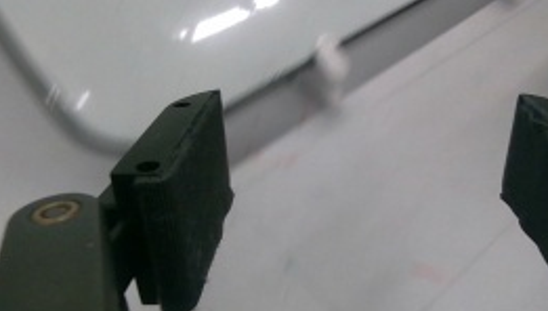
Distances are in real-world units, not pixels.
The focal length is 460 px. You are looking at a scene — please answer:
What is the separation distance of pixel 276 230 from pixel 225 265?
26 mm

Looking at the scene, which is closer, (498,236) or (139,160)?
(139,160)

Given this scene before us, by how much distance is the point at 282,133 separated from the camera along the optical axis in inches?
9.17

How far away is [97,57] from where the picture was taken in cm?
18.4

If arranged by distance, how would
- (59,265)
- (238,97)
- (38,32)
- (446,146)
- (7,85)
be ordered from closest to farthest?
(59,265)
(38,32)
(238,97)
(446,146)
(7,85)

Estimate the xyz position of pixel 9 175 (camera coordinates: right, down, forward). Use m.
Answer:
(-0.116, 0.009, 0.220)

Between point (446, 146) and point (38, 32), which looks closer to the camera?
point (38, 32)

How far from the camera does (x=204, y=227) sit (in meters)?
0.096

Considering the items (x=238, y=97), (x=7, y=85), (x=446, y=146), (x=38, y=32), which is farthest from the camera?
(x=7, y=85)

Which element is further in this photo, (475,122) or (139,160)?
(475,122)

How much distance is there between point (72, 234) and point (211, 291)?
11.7cm

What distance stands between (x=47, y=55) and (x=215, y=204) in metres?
0.111

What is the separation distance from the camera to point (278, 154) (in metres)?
0.224

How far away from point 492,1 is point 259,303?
0.857 ft

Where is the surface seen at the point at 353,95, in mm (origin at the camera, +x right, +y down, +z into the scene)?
(44, -33, 248)

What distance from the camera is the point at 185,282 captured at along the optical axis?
0.280ft

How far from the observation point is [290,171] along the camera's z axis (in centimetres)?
21.8

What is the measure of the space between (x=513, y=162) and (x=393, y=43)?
18.8cm

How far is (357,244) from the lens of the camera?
0.193m

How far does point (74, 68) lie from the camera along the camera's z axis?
0.592 ft

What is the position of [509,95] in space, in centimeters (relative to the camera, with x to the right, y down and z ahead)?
(13.5, -3.5, 24.7)

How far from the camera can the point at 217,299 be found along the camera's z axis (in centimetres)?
18.2

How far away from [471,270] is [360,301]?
0.051m
